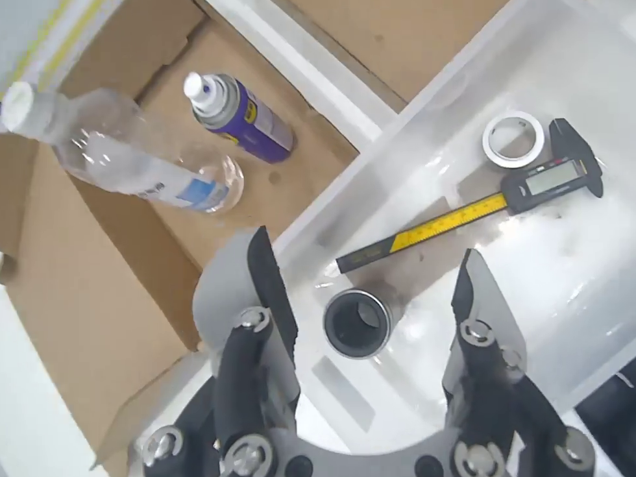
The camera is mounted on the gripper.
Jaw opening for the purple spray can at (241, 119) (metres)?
0.041 m.
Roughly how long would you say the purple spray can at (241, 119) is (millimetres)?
112 mm.
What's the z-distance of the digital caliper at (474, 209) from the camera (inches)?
10.5 in.
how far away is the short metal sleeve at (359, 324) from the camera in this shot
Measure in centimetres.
24.4 cm.
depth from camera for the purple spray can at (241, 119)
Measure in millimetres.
235 mm.
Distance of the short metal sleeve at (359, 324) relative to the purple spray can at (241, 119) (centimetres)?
18.3 cm.
